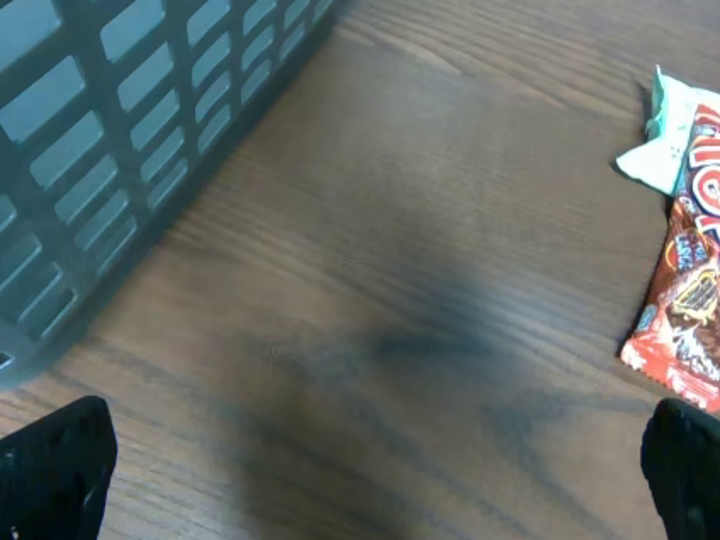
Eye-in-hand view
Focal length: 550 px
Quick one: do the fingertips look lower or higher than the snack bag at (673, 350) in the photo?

lower

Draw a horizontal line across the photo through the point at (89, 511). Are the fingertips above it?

yes

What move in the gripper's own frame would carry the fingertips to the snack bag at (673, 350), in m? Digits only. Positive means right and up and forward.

+0.148, -0.098, +0.148

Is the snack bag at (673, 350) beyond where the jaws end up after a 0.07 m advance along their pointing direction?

yes

